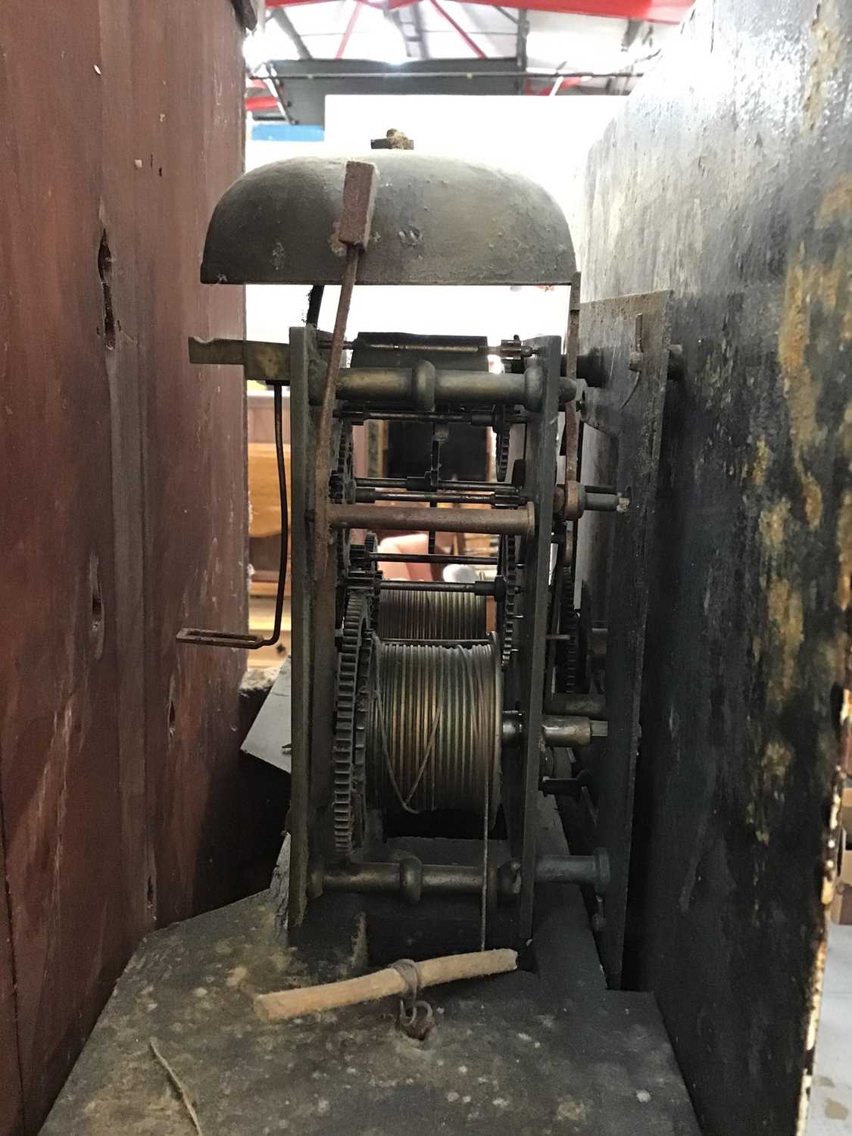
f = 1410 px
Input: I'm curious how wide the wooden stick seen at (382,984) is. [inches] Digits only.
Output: 0.3
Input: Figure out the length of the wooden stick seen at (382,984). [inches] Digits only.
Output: 2.7
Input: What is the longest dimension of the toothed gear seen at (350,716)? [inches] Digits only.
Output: 2.9
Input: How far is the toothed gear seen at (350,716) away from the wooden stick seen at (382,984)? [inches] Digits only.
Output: 2.8
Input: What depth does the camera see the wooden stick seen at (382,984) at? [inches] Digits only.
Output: 14.1
